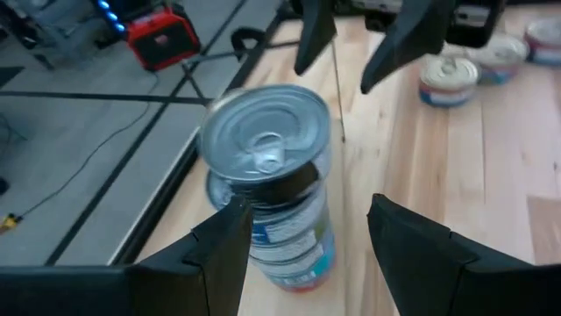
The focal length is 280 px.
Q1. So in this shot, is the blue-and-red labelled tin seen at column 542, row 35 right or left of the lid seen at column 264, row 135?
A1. right

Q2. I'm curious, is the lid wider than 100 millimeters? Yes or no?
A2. no

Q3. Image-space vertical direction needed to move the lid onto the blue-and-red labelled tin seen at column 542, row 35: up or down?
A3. up

